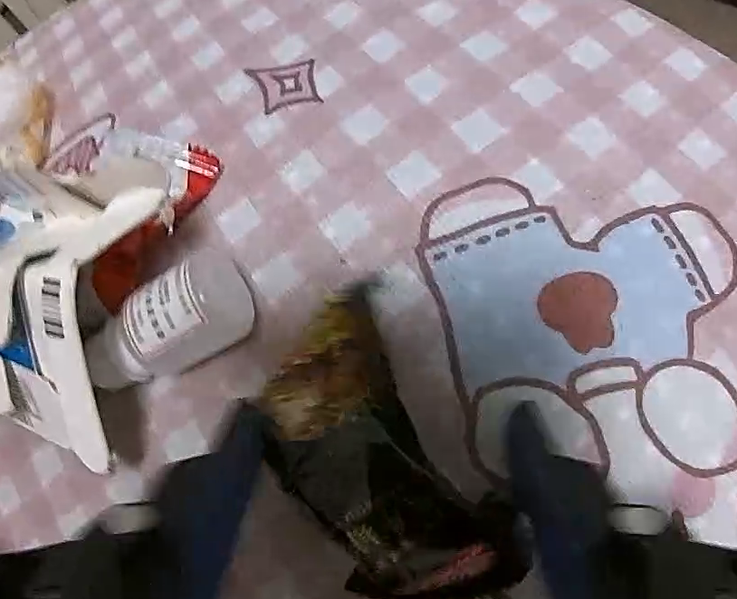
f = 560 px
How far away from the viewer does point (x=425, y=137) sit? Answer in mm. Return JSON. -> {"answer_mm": 157}
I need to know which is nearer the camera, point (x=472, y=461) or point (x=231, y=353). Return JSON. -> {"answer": "point (x=472, y=461)"}
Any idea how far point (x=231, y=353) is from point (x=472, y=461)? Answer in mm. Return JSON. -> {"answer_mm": 69}
